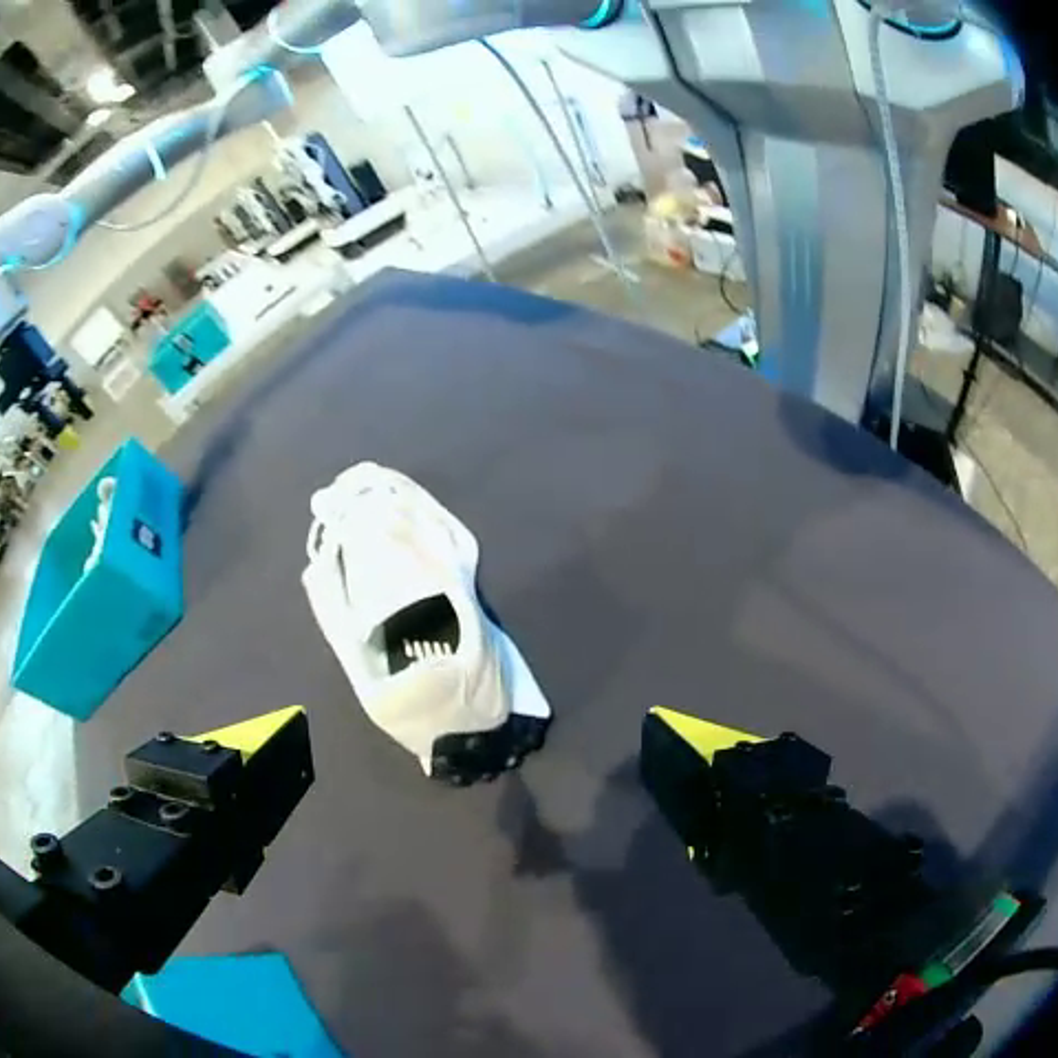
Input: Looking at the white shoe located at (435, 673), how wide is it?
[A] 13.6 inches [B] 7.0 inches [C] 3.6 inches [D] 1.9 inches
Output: C
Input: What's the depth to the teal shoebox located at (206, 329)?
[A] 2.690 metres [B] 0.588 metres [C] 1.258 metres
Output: C
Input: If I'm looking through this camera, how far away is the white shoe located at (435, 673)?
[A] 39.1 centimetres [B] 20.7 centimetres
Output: B
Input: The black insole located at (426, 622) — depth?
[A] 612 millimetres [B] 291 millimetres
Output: B
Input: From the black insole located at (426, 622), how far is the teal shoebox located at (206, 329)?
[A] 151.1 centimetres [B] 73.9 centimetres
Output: A
